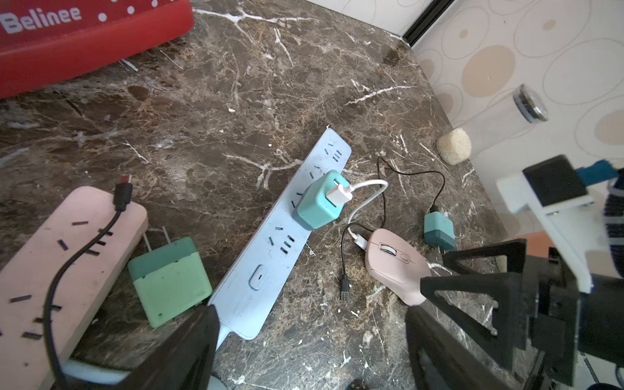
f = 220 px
If the photo were read like a map with north at the top, which of the blue power strip at (270, 263) or the teal charger at (319, 203) would be further south? the blue power strip
With y pointing up, when moving the mouse from the teal charger at (319, 203) to the blue power strip at (270, 263), is the vertical offset negative or positive? negative
